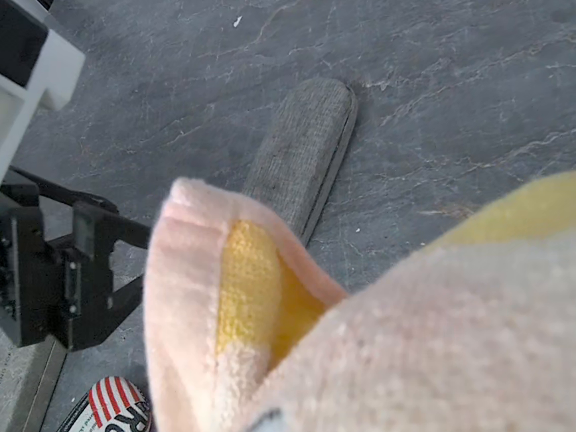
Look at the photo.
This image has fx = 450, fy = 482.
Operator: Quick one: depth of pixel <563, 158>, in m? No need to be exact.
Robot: 0.29
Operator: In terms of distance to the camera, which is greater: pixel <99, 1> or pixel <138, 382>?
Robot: pixel <99, 1>
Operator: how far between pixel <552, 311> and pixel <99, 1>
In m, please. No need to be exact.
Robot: 0.77
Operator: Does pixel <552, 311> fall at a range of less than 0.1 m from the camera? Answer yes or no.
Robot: yes
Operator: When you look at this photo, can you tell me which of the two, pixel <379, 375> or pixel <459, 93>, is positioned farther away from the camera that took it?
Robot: pixel <459, 93>
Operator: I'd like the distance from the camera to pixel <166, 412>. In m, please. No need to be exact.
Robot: 0.09
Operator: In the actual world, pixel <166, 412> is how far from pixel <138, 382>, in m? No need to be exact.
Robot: 0.30
